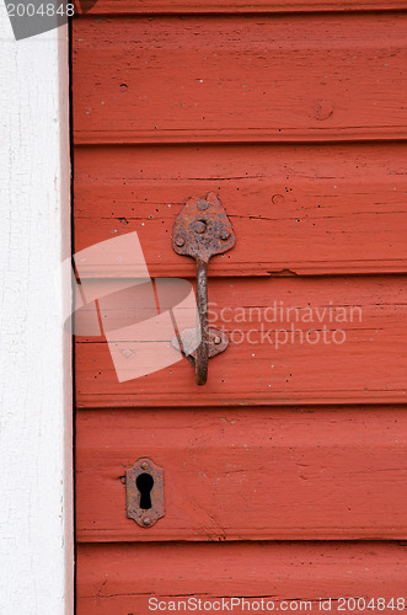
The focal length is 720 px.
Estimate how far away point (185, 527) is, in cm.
70.2
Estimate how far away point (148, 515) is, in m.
0.699
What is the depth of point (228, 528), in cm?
70.3
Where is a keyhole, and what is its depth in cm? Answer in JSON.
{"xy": [144, 490], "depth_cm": 70.7}
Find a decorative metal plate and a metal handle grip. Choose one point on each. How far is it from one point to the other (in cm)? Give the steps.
Decorative metal plate: pixel (137, 493), depth ≈ 70.1 cm
Metal handle grip: pixel (202, 244), depth ≈ 70.7 cm
Difference in the image plane ≈ 25.2 cm
Depth difference = 70.7 - 70.1 = 0.6 cm
Distance = √(difference in the image plane² + depth difference²) = √(25.2² + 0.6²) = 25.2 cm
